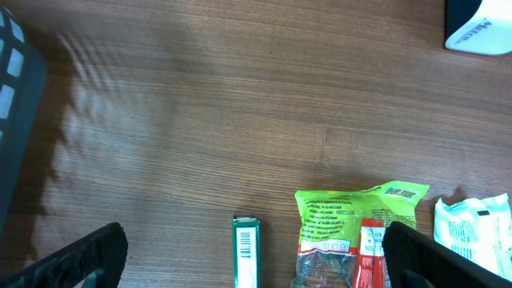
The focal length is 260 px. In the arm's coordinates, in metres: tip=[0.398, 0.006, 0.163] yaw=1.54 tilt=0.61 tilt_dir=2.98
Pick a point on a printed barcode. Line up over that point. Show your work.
Printed barcode: at (244, 243)
Where the gripper would land: (239, 201)
Gap right in the picture ≈ 0.004 m
Gap up in the picture ≈ -0.035 m
Picture right, in the arm's axes = (cos(yaw), sin(yaw)) = (cos(1.54), sin(1.54)) = (0.031, 1.000)
Picture up, in the arm's axes = (-sin(yaw), cos(yaw)) = (-1.000, 0.031)
Move = gap right × picture right + gap up × picture up = 0.004 × (0.031, 1.000) + (-0.035) × (-1.000, 0.031) = (0.035, 0.003) m
Target = tip + move = (0.398, 0.006) + (0.035, 0.003) = (0.433, 0.009) m
Length of the move = √(0.035² + 0.003²) = 0.035 m
Lined up to begin with (within 0.02 m)? 0.035 ≥ 0.02, so no
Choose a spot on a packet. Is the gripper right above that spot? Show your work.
Packet: at (333, 210)
Where the gripper would land: (239, 201)
Gap right in the picture ≈ 0.085 m
Gap up in the picture ≈ -0.005 m
Picture right, in the arm's axes = (cos(yaw), sin(yaw)) = (cos(1.54), sin(1.54)) = (0.031, 1.000)
Picture up, in the arm's axes = (-sin(yaw), cos(yaw)) = (-1.000, 0.031)
Move = gap right × picture right + gap up × picture up = 0.085 × (0.031, 1.000) + (-0.005) × (-1.000, 0.031) = (0.008, 0.085) m
Target = tip + move = (0.398, 0.006) + (0.008, 0.085) = (0.406, 0.091) m
Length of the move = √(0.008² + 0.085²) = 0.085 m
Lined up (within 0.02 m)? 0.085 ≥ 0.02, so no
